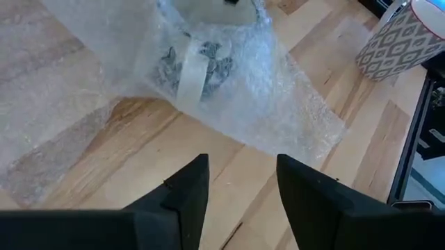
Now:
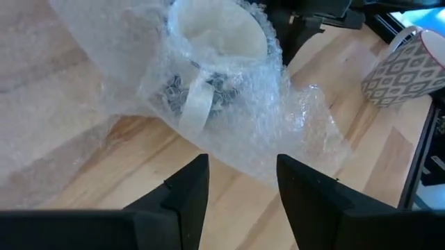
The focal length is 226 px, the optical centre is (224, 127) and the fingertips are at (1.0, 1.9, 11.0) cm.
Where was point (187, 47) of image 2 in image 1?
[178, 18]
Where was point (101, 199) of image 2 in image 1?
[107, 179]
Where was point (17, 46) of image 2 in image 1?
[14, 37]
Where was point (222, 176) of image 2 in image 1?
[224, 152]
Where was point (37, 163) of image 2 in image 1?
[45, 145]
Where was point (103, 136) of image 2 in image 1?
[105, 118]
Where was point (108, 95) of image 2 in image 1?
[106, 79]
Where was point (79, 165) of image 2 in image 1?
[84, 146]
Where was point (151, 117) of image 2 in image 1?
[150, 98]
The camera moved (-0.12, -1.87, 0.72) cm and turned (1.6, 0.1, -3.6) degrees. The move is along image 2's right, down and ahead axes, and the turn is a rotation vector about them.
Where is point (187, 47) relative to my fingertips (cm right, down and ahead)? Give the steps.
In image 1: (178, 18)
Lens distortion: small
Corrected for the turn = (178, 18) rotated by (-1.6, -0.1, 3.6) degrees = (185, 23)
Shift in y = 23 - 47 = -24 px
Pixels from centre = 23 - 127 = -104 px
Depth = (focal length * move down - pixels from centre * move ahead) / shift = (226 * (-1.87) - (-104) * 0.72) / (-24) = (-422.62 - (-74.88)) / (-24) = -347.74 / (-24) = 14.5 cm
Right of the camera = (x - centre x) * depth / focal length = (187 - 224) * 14.5 / 226 = -2.4 cm
Down from the camera = (y - centre y) * depth / focal length = (47 - 127) * 14.5 / 226 = -5.1 cm
From the fingertips = (right, down, depth) - fingertips = (-2.4, -5.1, 14.5) - (1.0, 1.9, 11.0) = (-3.4, -7.0, 3.5) cm
Between the fingers? no
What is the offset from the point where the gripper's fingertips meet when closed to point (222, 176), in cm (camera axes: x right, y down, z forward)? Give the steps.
In image 1: (224, 152)
Lens distortion: small
Corrected for the turn = (224, 152) rotated by (-1.6, -0.1, 3.6) degrees = (222, 158)
Shift in y = 158 - 176 = -18 px
Pixels from centre = 158 - 127 = 31 px
Depth = (focal length * move down - pixels from centre * move ahead) / shift = (226 * (-1.87) - 31 * 0.72) / (-18) = (-422.62 - 22.32) / (-18) = -444.94 / (-18) = 24.7 cm
Right of the camera = (x - centre x) * depth / focal length = (222 - 224) * 24.7 / 226 = -0.2 cm
Down from the camera = (y - centre y) * depth / focal length = (176 - 127) * 24.7 / 226 = 5.4 cm
From the fingertips = (right, down, depth) - fingertips = (-0.2, 5.4, 24.7) - (1.0, 1.9, 11.0) = (-1.2, 3.5, 13.7) cm
Between the fingers? no
